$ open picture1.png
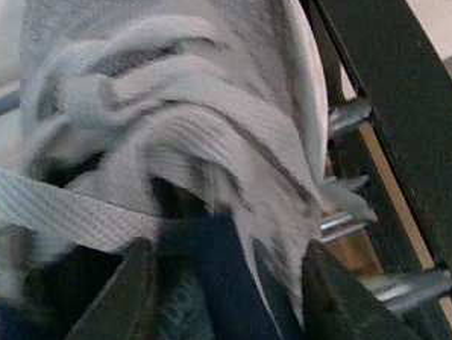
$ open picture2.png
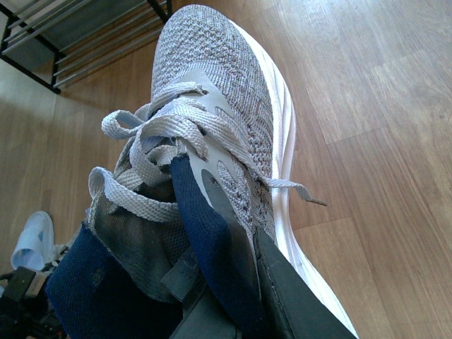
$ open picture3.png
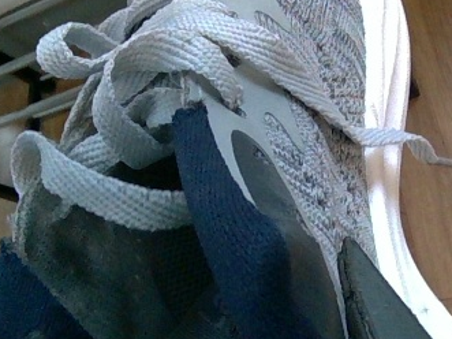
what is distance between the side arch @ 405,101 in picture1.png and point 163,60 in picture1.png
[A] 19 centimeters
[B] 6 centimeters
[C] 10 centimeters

B

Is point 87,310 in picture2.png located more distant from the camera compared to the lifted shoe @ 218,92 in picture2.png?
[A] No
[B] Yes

A

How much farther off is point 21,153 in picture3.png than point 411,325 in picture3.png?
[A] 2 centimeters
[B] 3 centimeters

B

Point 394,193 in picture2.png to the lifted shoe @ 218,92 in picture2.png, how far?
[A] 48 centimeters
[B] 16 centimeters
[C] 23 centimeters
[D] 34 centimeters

A

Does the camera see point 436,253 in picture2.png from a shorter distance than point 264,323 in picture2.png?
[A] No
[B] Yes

A

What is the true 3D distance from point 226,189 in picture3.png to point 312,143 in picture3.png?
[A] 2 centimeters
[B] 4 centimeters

B

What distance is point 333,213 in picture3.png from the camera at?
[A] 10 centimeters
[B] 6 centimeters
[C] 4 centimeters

A

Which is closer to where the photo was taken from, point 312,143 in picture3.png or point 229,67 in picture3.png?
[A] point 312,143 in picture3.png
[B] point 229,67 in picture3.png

B

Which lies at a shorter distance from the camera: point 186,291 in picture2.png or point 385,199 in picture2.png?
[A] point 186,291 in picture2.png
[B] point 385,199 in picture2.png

A

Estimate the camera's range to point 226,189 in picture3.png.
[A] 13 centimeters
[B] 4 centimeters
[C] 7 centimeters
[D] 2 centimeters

C

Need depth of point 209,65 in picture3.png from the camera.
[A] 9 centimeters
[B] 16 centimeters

A

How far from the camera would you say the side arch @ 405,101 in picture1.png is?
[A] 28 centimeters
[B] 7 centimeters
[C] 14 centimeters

C

